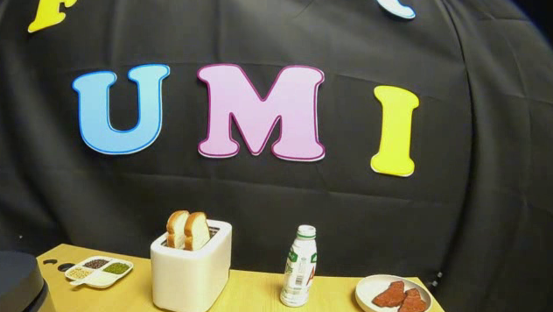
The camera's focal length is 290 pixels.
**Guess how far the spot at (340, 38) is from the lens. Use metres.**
~0.836 m

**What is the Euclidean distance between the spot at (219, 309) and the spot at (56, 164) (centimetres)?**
~70.2 cm

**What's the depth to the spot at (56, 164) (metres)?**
~0.683 m

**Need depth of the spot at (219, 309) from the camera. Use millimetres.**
~503 mm

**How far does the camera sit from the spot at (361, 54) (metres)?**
~0.841 m

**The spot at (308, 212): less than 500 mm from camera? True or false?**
false

